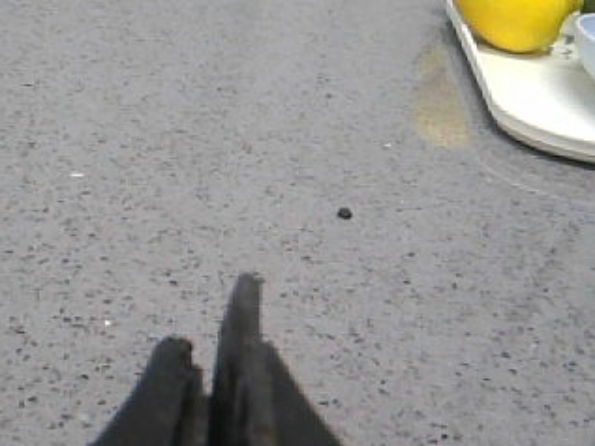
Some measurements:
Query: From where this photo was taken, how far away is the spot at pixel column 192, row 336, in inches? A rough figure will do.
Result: 10
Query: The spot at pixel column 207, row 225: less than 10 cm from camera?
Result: no
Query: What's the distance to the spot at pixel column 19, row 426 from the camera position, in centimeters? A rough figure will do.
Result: 21
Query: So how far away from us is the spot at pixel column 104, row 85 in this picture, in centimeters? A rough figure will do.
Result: 40
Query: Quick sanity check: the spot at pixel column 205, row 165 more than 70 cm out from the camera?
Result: no
